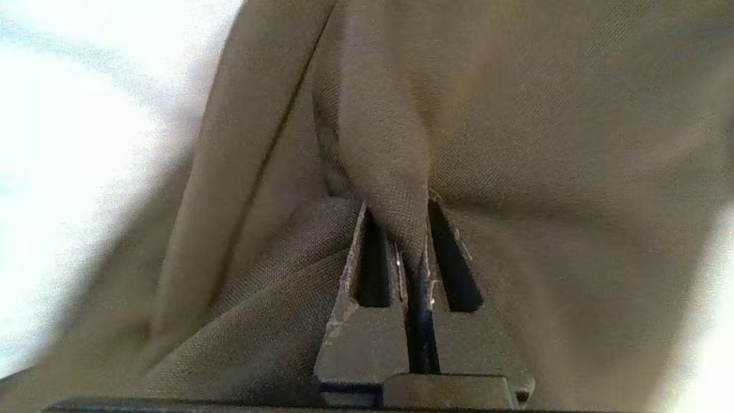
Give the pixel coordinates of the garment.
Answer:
(516, 115)

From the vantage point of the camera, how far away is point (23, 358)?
0.543ft

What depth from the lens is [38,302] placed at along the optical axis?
0.543ft

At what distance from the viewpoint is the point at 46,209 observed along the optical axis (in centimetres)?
16.2

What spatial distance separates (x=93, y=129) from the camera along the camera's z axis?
0.513ft

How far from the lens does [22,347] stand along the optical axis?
0.165 meters

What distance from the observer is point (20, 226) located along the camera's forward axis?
161mm
